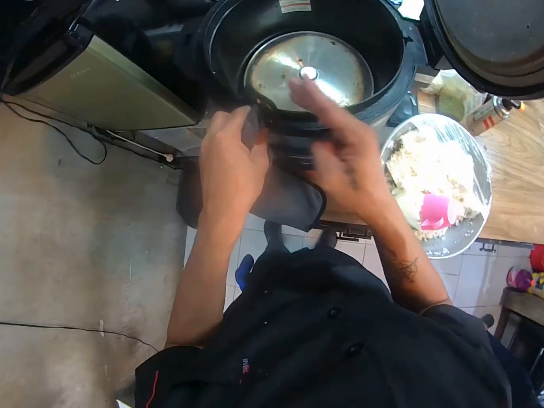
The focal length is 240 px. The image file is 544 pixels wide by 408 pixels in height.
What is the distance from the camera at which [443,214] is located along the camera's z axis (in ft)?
1.361

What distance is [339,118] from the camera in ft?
0.762

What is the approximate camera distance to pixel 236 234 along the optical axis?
11.60 inches

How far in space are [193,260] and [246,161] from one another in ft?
0.486

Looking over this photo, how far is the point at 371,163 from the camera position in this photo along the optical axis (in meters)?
0.247

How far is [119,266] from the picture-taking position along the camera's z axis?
38.28 inches

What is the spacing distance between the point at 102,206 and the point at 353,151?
1.033 metres

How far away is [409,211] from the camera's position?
477 millimetres

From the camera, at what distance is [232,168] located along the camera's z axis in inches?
10.73

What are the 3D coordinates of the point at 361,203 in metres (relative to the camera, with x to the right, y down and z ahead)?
(0.101, -0.001, 0.261)

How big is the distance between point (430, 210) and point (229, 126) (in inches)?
16.69

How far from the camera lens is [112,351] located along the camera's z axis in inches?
34.34

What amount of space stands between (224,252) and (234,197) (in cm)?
7.2

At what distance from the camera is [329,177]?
0.262 m

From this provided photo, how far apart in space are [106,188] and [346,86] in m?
0.994

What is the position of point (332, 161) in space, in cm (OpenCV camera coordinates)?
(6.6, -4.6, 25.5)

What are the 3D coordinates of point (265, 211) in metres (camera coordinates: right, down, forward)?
(-0.017, 0.019, 0.641)
